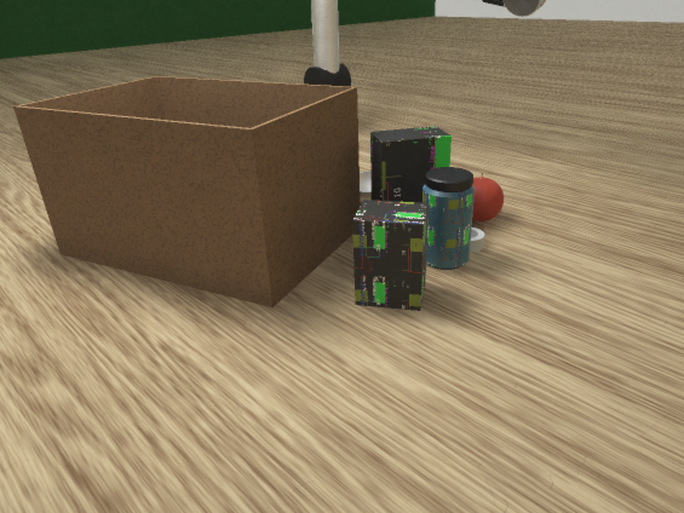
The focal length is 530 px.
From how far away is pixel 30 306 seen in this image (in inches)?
26.83

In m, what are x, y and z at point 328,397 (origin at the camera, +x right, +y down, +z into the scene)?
(-0.013, 0.136, 0.510)

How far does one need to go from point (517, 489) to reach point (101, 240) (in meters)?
0.620

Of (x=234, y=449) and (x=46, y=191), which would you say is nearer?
(x=234, y=449)

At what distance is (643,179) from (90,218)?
38.26 inches

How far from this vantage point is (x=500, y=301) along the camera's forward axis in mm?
646

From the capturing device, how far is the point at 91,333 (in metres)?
0.623

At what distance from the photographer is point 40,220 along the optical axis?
93.6 cm

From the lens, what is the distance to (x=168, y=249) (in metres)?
0.696

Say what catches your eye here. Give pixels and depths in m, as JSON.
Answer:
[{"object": "box", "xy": [390, 254], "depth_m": 0.610}]

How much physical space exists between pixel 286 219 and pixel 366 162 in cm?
55.6

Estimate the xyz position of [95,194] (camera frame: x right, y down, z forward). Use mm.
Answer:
(-328, -83, 714)

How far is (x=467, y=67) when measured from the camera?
2.373m

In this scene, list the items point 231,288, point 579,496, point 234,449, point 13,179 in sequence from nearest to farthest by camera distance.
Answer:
point 579,496 < point 234,449 < point 231,288 < point 13,179

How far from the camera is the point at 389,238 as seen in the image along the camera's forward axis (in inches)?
23.65

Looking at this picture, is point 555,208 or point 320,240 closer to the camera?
point 320,240

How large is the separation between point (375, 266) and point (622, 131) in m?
1.027

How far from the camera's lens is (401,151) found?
74.3 cm
